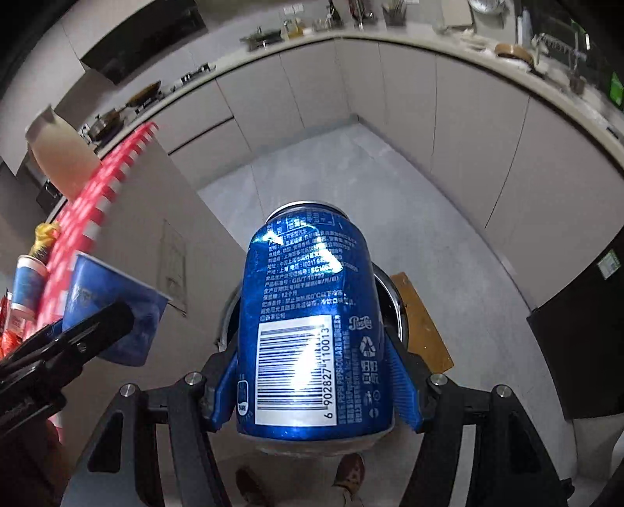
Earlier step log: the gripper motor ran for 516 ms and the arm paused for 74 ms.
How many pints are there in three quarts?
Six pints
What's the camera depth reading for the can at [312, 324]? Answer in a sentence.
The depth is 8.0 cm.
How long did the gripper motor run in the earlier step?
516 ms
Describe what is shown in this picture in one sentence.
A black gripper with blue pads holds up a blue Pepsi can in a kitchen with pale cabinets, with a blue cup and a red-and-white checked cloth off to the left.
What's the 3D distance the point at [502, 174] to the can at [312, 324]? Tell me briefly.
Roughly 94.0 cm.
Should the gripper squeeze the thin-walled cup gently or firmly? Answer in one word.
Gently
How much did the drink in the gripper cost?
Can't tell from the photo.
